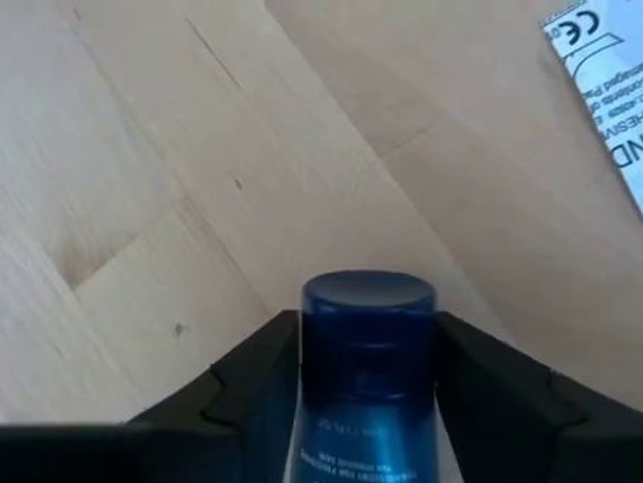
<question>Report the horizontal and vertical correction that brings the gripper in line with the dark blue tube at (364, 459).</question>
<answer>left 0.3 cm; down 1.2 cm</answer>
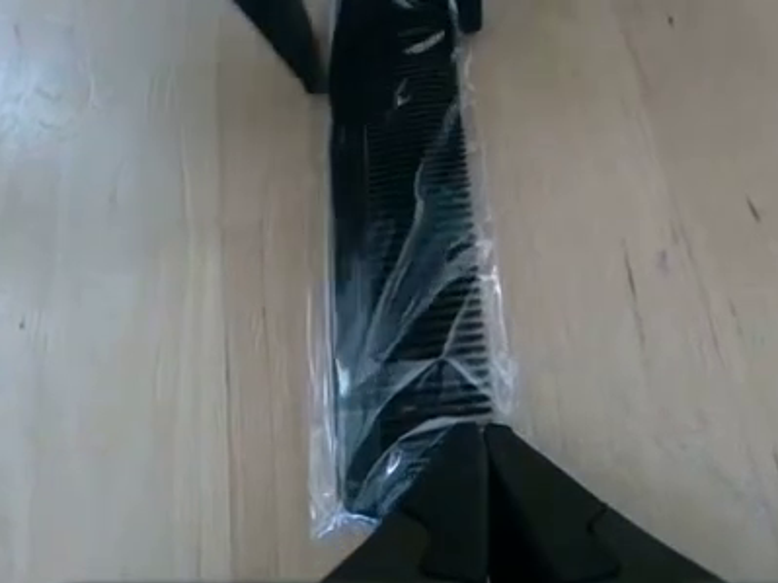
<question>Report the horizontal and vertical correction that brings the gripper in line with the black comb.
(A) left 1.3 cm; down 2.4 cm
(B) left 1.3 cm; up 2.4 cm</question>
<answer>(B)</answer>
